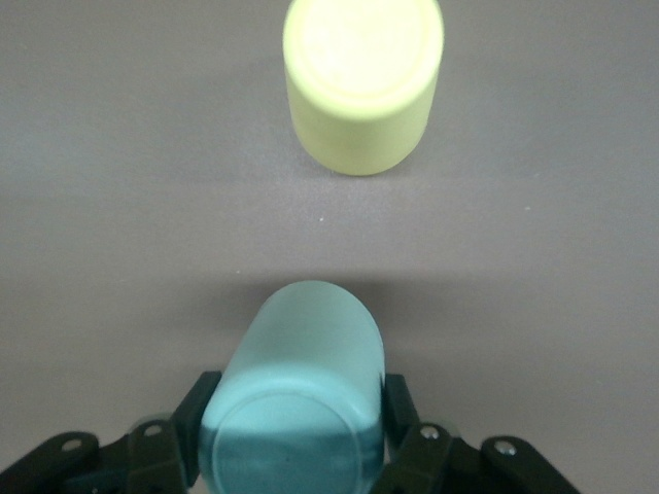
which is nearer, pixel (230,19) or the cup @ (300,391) the cup @ (300,391)
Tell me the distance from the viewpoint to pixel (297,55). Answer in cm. 13.9 cm
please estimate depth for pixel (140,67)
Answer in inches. 8.8 in
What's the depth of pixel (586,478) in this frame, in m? 0.221 m
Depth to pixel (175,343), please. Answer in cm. 23.0 cm
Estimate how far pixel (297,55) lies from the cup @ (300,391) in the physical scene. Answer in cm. 11.2 cm
